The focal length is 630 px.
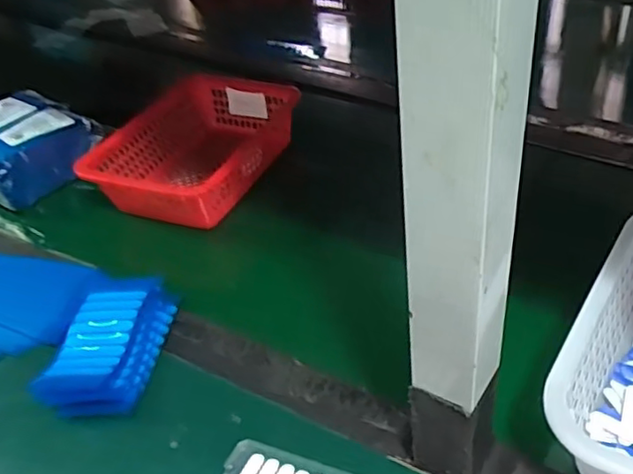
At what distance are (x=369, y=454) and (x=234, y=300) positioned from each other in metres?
0.21

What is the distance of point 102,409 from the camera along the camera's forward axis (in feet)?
1.64

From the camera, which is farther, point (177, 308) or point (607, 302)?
point (177, 308)

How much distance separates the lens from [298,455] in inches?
17.19

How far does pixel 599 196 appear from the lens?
26.06 inches

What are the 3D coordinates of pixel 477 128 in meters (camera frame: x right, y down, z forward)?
(0.062, -0.041, 0.234)

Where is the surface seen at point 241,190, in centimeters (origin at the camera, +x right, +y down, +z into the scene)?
(-7.4, -4.7, 69.5)

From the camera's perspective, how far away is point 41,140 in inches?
29.87

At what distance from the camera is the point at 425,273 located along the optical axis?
0.984 feet

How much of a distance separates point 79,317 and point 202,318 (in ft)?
0.31

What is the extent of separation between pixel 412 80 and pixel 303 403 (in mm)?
304

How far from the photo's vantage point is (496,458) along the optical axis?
0.41m

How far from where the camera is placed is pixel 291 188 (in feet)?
2.35

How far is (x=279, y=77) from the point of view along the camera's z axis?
120.9 centimetres

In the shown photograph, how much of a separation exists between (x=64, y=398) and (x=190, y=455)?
11.0cm

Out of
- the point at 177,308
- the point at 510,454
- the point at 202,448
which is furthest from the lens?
the point at 177,308

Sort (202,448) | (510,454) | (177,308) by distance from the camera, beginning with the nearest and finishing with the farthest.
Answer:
1. (510,454)
2. (202,448)
3. (177,308)

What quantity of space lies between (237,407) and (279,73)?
2.755ft

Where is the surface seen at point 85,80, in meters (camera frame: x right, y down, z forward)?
(-0.346, -0.237, 1.076)

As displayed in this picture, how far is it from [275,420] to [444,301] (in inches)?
8.60

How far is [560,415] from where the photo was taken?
357 millimetres

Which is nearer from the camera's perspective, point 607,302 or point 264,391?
point 607,302
